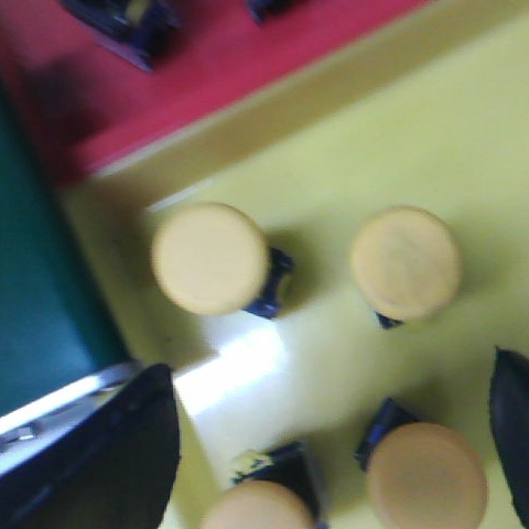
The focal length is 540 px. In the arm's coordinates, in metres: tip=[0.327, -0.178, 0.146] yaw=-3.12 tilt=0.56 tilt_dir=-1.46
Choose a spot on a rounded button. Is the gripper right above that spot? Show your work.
Rounded button: at (425, 478)
Where the gripper would land: (357, 378)
Gap right in the image ≈ 0.022 m
Gap up in the image ≈ -0.027 m
Image right, in the arm's axes = (cos(yaw), sin(yaw)) = (cos(-3.12), sin(-3.12)) = (-1.000, -0.022)
Image up, in the arm's axes = (-sin(yaw), cos(yaw)) = (0.022, -1.000)
Move = gap right × image right + gap up × image up = 0.022 × (-1.000, -0.022) + (-0.027) × (0.022, -1.000) = (-0.023, 0.027) m
Goal = tip + move = (0.327, -0.178) + (-0.023, 0.027) = (0.304, -0.151) m
Distance to move = √((-0.023)² + 0.027²) = 0.035 m
Lined up (within 0.02 m)? 0.035 ≥ 0.02, so no
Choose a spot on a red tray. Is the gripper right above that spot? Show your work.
Red tray: at (105, 109)
Where the gripper would land: (357, 378)
Gap right in the image ≈ -0.121 m
Gap up in the image ≈ 0.133 m
Image right, in the arm's axes = (cos(yaw), sin(yaw)) = (cos(-3.12), sin(-3.12)) = (-1.000, -0.022)
Image up, in the arm's axes = (-sin(yaw), cos(yaw)) = (0.022, -1.000)
Move = gap right × image right + gap up × image up = -0.121 × (-1.000, -0.022) + 0.133 × (0.022, -1.000) = (0.124, -0.130) m
Goal = tip + move = (0.327, -0.178) + (0.124, -0.130) = (0.451, -0.308) m
Distance to move = √(0.124² + (-0.130)²) = 0.180 m
Lined up (within 0.02 m)? 0.180 ≥ 0.02, so no
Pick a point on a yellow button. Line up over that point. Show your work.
Yellow button: at (211, 258)
Where the gripper would land: (357, 378)
Gap right in the image ≈ -0.046 m
Gap up in the image ≈ 0.043 m
Image right, in the arm's axes = (cos(yaw), sin(yaw)) = (cos(-3.12), sin(-3.12)) = (-1.000, -0.022)
Image up, in the arm's axes = (-sin(yaw), cos(yaw)) = (0.022, -1.000)
Move = gap right × image right + gap up × image up = -0.046 × (-1.000, -0.022) + 0.043 × (0.022, -1.000) = (0.047, -0.042) m
Goal = tip + move = (0.327, -0.178) + (0.047, -0.042) = (0.374, -0.220) m
Distance to move = √(0.047² + (-0.042)²) = 0.063 m
Lined up to begin with (within 0.02 m)? 0.063 ≥ 0.02, so no
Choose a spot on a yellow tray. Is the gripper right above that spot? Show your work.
Yellow tray: at (524, 120)
Where the gripper would land: (357, 378)
Gap right in the image ≈ 0.083 m
Gap up in the image ≈ 0.120 m
Image right, in the arm's axes = (cos(yaw), sin(yaw)) = (cos(-3.12), sin(-3.12)) = (-1.000, -0.022)
Image up, in the arm's axes = (-sin(yaw), cos(yaw)) = (0.022, -1.000)
Move = gap right × image right + gap up × image up = 0.083 × (-1.000, -0.022) + 0.120 × (0.022, -1.000) = (-0.080, -0.122) m
Goal = tip + move = (0.327, -0.178) + (-0.080, -0.122) = (0.247, -0.300) m
Distance to move = √((-0.080)² + (-0.122)²) = 0.146 m
Lined up (within 0.02 m)? 0.146 ≥ 0.02, so no
